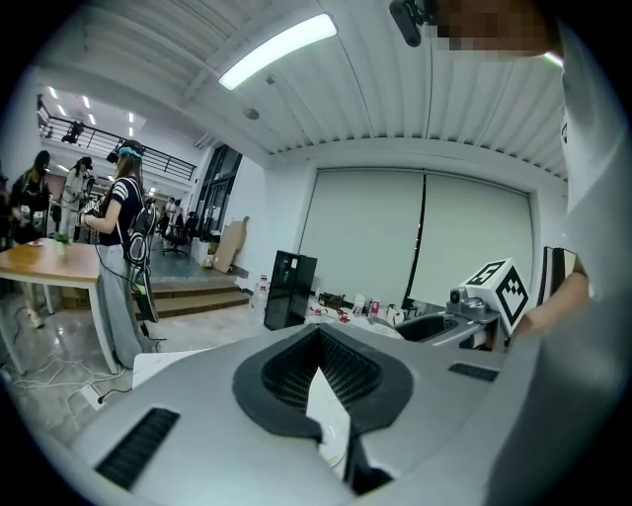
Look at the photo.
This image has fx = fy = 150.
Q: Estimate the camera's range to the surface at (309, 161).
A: 2.478 m.
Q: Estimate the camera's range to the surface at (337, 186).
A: 2.405 m.
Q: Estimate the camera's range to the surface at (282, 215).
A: 2.614 m.
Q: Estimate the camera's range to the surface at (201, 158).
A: 5.245 m.
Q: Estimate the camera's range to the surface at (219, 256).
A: 3.004 m.
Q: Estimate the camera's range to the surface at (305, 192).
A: 2.460 m.
